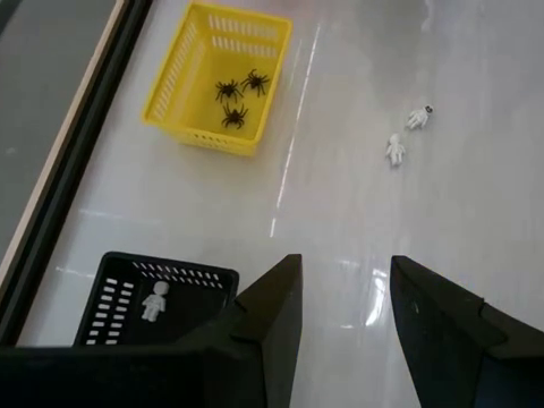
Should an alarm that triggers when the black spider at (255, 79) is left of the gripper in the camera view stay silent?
No
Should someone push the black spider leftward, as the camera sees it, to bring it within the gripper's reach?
No
